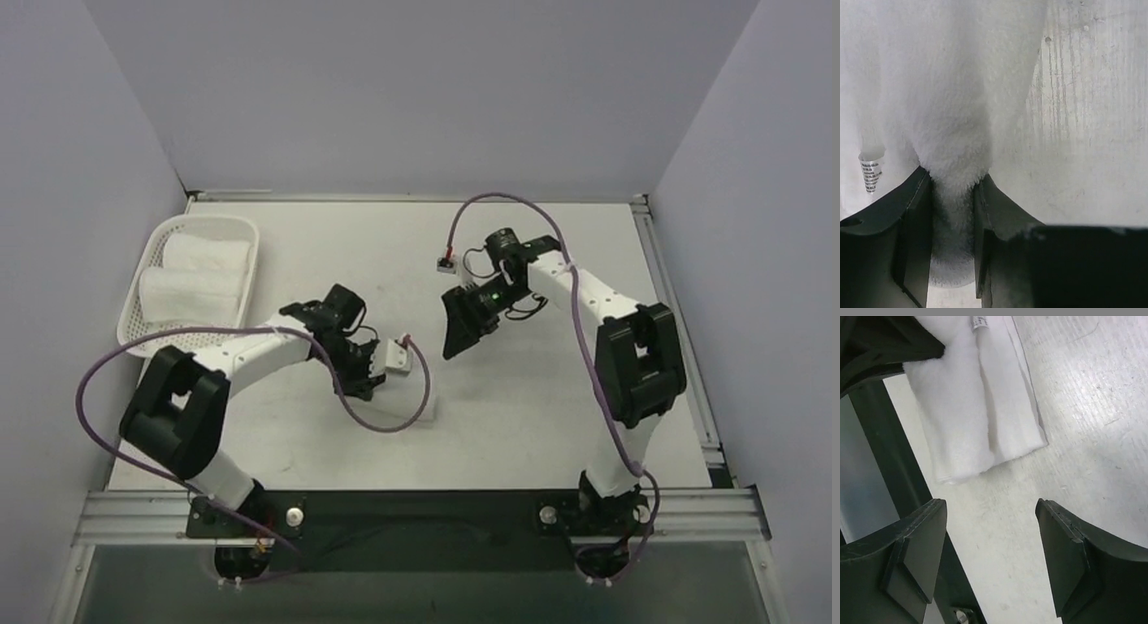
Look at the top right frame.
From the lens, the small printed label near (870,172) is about 6.4 in away.
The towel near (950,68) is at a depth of 4.9 in.
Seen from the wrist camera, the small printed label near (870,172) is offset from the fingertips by 1.9 in left.
